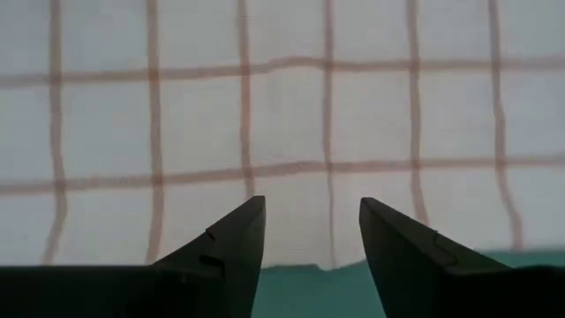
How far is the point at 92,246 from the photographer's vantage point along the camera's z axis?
0.179 metres

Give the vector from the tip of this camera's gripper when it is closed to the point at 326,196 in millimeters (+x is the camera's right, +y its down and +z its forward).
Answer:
(15, 5, 76)

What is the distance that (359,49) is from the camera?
0.190m

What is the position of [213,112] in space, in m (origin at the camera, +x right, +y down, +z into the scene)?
(-0.047, -0.031, 0.184)

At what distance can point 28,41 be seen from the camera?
0.596 ft

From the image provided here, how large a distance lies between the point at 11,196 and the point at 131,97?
0.315 ft

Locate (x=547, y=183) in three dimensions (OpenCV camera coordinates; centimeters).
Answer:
(17.7, 1.5, 19.3)

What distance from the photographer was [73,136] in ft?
0.594

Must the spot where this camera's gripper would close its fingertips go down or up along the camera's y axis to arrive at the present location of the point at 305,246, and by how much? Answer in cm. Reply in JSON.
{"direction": "down", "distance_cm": 3.7}

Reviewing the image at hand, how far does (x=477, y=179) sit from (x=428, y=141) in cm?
4.2

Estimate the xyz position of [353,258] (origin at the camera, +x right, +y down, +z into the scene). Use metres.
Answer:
(0.043, 0.063, 0.184)

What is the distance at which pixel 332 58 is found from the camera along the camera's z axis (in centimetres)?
18.9

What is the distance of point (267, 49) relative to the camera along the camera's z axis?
18.7 centimetres

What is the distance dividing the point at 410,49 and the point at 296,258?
6.21 inches

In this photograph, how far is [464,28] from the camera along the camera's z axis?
0.194 meters

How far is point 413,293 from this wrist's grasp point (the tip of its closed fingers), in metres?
0.047

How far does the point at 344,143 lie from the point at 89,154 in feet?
0.536

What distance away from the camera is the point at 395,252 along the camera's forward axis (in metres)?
0.077

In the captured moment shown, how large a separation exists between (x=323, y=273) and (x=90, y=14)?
0.739ft

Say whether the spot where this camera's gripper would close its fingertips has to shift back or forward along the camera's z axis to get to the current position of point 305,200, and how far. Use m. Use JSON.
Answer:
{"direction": "forward", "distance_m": 0.075}

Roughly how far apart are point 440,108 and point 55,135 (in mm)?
251

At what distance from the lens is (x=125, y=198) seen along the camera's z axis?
0.593ft
